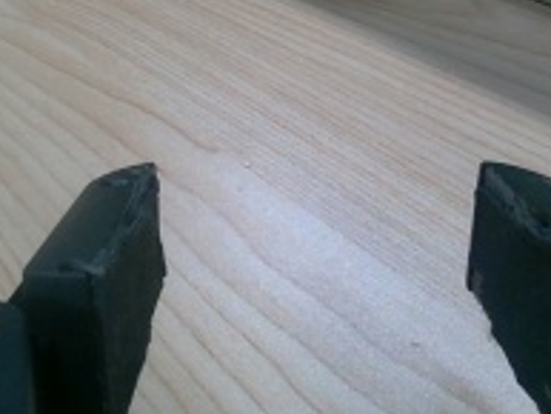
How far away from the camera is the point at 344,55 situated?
0.687 ft

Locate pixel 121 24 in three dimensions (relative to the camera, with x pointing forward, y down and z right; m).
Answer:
(0.246, -0.074, -0.062)

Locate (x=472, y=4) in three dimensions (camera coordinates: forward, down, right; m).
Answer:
(0.208, -0.069, 0.067)

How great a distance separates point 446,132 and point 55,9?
0.574 feet

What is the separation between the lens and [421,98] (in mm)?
193

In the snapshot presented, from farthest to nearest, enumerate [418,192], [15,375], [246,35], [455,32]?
[246,35] > [455,32] > [418,192] > [15,375]

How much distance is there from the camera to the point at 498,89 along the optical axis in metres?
0.188

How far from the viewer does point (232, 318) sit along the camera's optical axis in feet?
0.557

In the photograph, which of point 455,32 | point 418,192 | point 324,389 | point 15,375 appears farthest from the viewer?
point 455,32

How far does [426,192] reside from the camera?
0.576 ft

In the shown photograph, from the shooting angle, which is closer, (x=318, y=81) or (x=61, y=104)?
(x=318, y=81)

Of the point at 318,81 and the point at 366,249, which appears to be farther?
the point at 318,81

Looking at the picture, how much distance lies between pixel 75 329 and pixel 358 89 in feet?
0.485

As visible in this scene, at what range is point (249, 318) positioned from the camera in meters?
0.169

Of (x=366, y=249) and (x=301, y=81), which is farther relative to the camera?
(x=301, y=81)

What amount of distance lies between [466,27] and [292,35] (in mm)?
60

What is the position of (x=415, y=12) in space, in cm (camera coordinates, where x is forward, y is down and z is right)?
(21.2, -6.7, 4.8)

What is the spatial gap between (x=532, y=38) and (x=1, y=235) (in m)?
0.183

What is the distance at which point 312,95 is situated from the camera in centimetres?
20.4

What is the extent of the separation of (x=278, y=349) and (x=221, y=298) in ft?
0.073

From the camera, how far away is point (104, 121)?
0.219 m

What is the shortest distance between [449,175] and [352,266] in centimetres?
3.9

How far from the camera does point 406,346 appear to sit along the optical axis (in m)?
0.155
